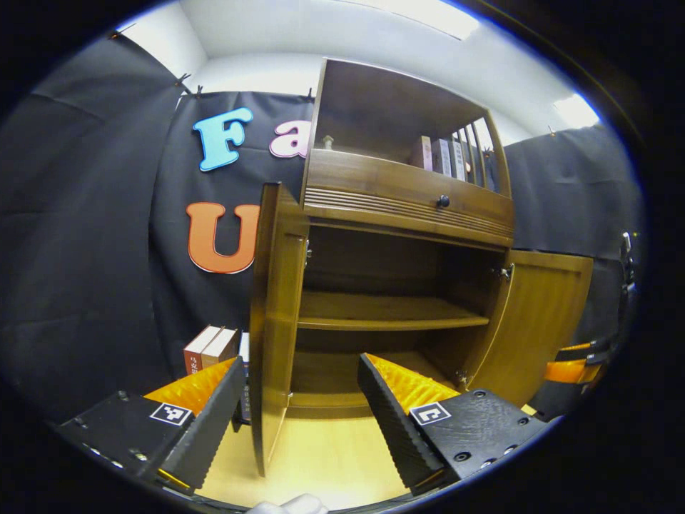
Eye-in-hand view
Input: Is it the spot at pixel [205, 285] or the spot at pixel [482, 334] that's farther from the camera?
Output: the spot at pixel [205, 285]
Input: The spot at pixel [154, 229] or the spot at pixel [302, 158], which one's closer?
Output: the spot at pixel [154, 229]
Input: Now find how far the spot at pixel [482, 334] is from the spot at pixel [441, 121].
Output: 0.801 meters
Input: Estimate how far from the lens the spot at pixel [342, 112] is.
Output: 0.666 meters
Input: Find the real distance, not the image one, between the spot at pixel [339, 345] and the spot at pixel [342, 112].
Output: 0.954 meters
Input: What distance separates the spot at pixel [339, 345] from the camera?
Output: 0.771 meters
